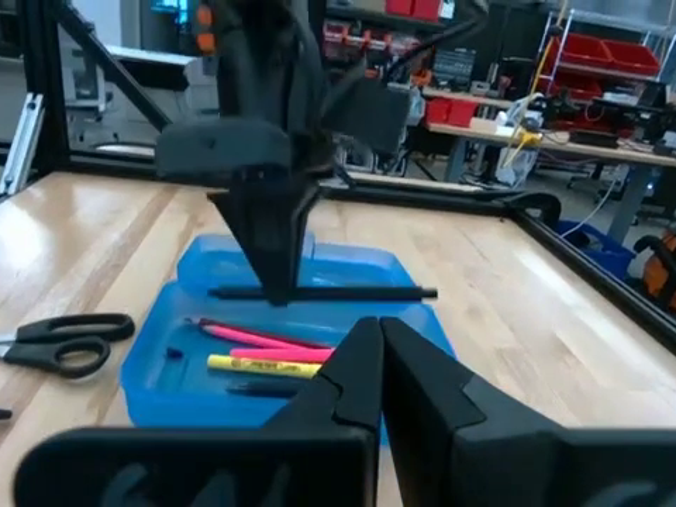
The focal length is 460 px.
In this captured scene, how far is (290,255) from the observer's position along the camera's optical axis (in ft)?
0.911

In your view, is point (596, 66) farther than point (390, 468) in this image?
Yes

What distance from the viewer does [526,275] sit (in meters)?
0.555

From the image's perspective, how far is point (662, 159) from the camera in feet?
8.042

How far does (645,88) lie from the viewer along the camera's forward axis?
3.370 metres

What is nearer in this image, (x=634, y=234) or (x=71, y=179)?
(x=71, y=179)

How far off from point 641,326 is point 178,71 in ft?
11.129

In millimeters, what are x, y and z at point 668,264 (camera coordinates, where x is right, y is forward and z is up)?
(1595, 2206, -51)

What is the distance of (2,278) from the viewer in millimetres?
392

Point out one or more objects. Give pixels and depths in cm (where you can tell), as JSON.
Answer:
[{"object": "box", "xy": [162, 351], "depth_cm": 33.3}, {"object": "black pen", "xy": [345, 293]}]

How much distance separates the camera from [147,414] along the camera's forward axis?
0.258 m

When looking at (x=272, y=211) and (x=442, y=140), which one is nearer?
(x=272, y=211)

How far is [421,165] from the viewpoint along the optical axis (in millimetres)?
3258

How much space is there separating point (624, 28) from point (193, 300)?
5.226 m

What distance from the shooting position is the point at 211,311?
37.8 cm

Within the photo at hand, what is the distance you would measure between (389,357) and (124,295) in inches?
14.61

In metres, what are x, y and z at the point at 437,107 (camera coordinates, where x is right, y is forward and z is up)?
(0.486, 2.243, 0.714)

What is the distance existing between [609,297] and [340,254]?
31.5cm
